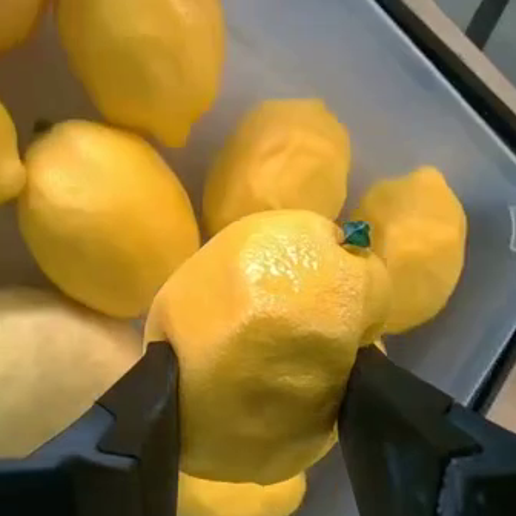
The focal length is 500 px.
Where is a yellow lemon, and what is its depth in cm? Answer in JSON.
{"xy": [267, 312], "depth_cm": 9.4}
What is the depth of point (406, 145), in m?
0.193
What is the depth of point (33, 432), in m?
0.152
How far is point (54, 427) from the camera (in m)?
0.155
